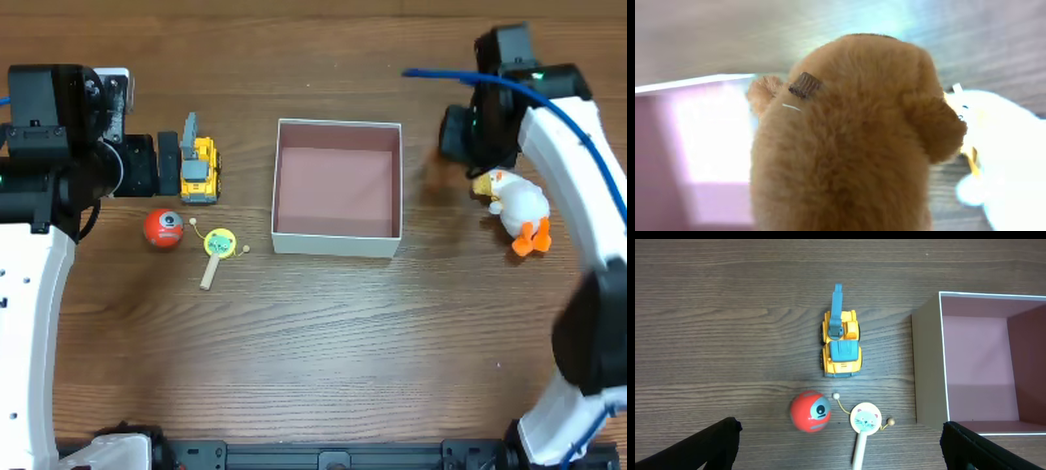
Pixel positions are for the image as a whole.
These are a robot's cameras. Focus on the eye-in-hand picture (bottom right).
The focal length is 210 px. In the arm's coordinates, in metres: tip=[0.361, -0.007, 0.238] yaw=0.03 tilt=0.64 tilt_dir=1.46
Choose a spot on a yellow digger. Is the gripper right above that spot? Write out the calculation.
Yellow digger: pixel (841, 344)
Going straight down, the gripper lands at: (826, 404)
Offset right in the image ≈ 0.017 m
Offset up in the image ≈ 0.081 m
Image right, in the arm's axes = (cos(yaw), sin(yaw)) = (cos(0.03), sin(0.03)) = (1.000, 0.030)
Image up, in the arm's axes = (-sin(yaw), cos(yaw)) = (-0.030, 1.000)
Move = offset right × image right + offset up × image up = 0.017 × (1.000, 0.030) + 0.081 × (-0.030, 1.000) = (0.015, 0.082) m
Target = tip + move = (0.361, -0.007) + (0.015, 0.082) = (0.376, 0.075) m
Length of the move = √(0.015² + 0.082²) = 0.083 m
Lined up (within 0.02 m)? 0.083 ≥ 0.02, so no
